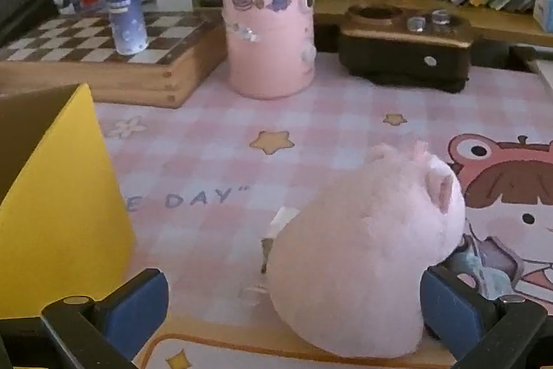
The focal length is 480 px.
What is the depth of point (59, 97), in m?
0.24
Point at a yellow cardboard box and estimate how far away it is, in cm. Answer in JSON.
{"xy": [39, 204], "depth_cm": 18.3}
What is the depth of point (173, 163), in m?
0.37
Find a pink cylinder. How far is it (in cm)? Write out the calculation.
Position in the image: (267, 14)
Edges: (221, 11), (313, 5)
Apparent size = sqrt((313 - 221)^2 + (11 - 5)^2) = 92 px
Physical size ≈ 8.4 cm
Depth = focal length * physical size / apparent size = 480 * 8.4 / 92 = 43.8 cm
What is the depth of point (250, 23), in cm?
40.8
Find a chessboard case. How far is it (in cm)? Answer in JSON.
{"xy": [102, 53], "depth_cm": 45.3}
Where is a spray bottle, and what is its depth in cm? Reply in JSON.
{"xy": [124, 1], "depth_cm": 41.0}
